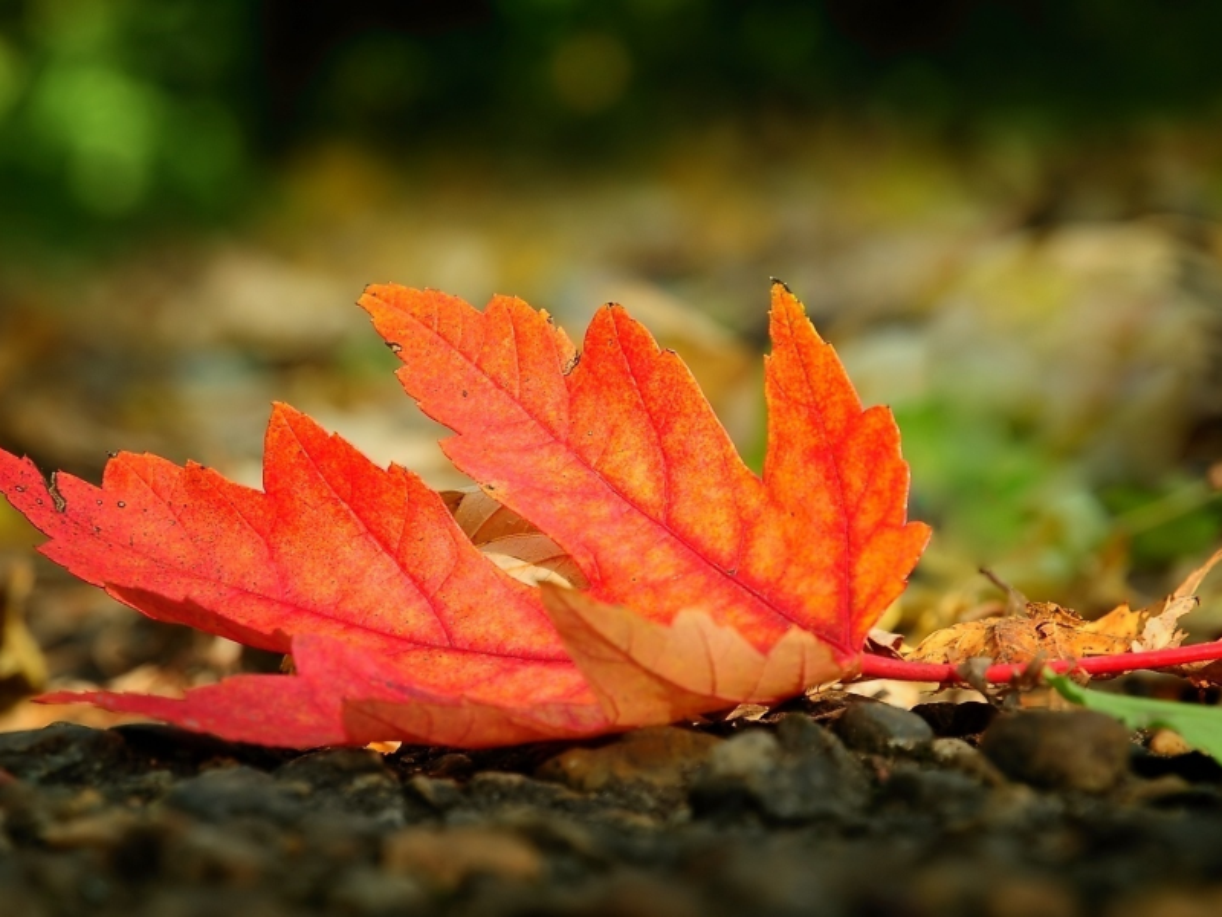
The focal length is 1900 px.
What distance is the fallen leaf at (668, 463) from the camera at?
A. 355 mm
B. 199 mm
B.
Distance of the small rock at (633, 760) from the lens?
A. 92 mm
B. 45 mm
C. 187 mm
C.
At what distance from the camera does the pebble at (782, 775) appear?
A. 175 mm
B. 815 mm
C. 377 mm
A.
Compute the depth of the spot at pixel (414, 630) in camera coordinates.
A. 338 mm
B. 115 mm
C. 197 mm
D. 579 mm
C.
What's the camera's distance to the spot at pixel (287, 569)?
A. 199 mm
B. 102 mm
A.
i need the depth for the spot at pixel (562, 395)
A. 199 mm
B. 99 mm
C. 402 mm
A.
